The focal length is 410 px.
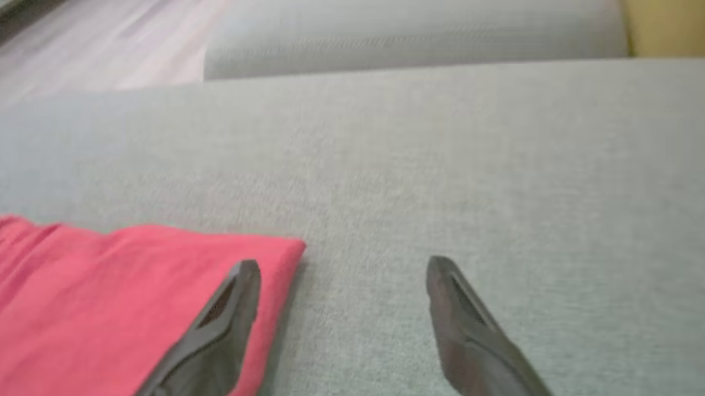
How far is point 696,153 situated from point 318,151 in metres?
0.224

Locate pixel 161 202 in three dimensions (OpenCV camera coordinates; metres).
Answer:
(-0.132, 0.003, 0.282)

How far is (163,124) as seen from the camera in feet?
1.209

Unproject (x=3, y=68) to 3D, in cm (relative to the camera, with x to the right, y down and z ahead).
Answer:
(-152.5, -57.2, 176.9)

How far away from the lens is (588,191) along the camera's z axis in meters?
0.225

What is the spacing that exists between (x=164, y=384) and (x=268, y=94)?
34.0 centimetres

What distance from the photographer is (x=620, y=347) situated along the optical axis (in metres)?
0.165

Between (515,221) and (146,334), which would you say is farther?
(515,221)

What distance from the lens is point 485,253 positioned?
20.6 cm

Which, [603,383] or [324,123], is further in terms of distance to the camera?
[324,123]

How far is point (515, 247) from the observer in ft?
0.677

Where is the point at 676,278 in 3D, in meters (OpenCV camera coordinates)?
(0.144, 0.036, 0.183)

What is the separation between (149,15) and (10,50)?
717mm

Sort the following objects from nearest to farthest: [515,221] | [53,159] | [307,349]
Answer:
[307,349] → [515,221] → [53,159]

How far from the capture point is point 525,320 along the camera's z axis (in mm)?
179

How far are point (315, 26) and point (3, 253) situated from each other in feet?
1.438

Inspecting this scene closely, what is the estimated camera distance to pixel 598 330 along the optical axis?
17.1 centimetres

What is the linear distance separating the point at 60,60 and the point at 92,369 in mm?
1975

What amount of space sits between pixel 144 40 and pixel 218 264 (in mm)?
1776

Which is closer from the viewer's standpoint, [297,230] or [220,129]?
[297,230]

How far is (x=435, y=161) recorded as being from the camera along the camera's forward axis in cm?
26.2

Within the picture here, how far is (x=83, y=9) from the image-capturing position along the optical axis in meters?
2.157

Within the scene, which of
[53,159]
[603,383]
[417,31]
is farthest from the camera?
[417,31]
